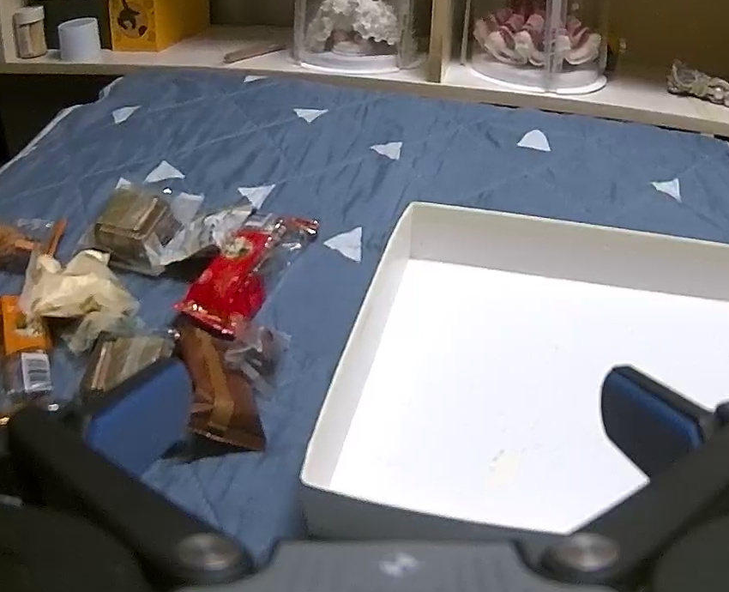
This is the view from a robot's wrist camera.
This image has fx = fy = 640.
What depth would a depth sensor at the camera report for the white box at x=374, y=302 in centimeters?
42.8 centimeters
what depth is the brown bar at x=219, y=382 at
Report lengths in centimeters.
38.6 centimeters
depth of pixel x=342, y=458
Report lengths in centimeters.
37.4 centimeters
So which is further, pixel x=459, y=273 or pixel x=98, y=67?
Pixel x=98, y=67
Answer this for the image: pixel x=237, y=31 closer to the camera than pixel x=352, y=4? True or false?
False
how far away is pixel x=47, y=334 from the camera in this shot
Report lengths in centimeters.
42.1 centimeters
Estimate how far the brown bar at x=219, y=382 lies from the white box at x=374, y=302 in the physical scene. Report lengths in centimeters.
11.6 centimeters
